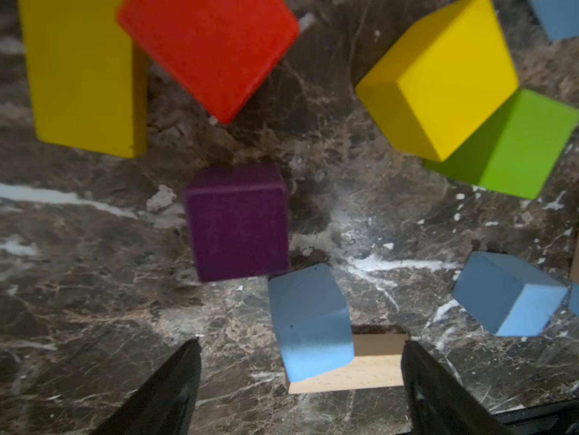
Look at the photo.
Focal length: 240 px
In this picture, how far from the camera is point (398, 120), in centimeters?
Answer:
roughly 8.0 cm
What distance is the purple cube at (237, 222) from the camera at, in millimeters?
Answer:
roughly 72 mm
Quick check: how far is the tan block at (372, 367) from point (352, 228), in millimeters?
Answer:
roughly 77 mm
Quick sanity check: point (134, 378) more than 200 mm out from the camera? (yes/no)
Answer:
no
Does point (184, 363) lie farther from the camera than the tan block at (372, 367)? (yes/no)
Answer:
no
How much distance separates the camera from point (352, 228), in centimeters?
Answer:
roughly 11.4 cm
